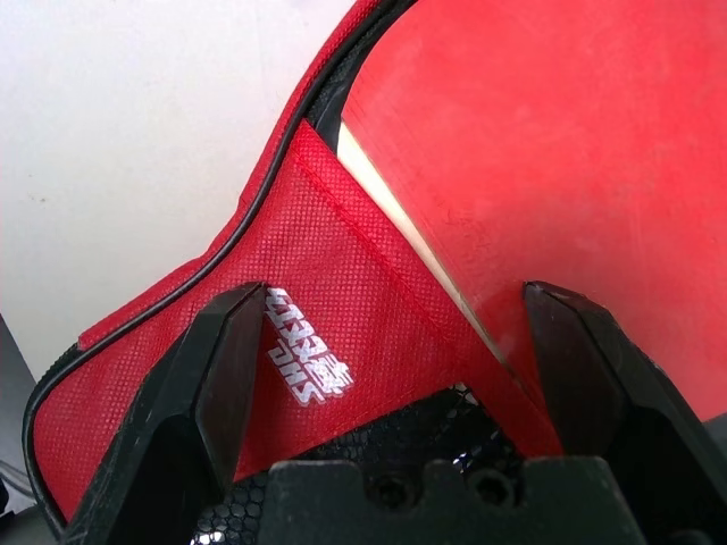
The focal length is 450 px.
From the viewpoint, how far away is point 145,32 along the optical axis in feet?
0.514

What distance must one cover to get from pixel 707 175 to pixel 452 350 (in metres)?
0.088

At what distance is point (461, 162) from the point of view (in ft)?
0.443

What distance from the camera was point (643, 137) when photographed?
0.424 feet

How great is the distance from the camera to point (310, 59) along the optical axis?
15.0 cm

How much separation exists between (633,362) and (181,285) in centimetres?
11.8

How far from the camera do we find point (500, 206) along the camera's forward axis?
0.131m

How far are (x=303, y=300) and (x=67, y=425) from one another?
0.079 metres

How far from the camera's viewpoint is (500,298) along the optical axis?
0.419ft

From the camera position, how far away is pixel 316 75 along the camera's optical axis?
143 millimetres

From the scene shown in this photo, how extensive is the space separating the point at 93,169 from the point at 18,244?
0.037 metres

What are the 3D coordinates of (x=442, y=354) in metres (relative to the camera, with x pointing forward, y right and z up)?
(0.125, 0.024, -0.023)

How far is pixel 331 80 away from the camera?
144 millimetres

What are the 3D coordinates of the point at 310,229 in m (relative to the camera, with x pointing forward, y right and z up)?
(0.135, -0.014, 0.013)

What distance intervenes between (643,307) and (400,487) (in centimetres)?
9.8

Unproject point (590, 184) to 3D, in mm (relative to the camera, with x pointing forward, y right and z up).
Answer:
(129, 68, 26)

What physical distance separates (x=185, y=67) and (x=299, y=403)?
0.393ft

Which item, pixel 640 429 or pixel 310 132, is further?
pixel 310 132

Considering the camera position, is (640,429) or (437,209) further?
(437,209)

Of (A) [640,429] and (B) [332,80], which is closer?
(A) [640,429]

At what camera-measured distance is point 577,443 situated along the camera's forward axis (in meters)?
0.095
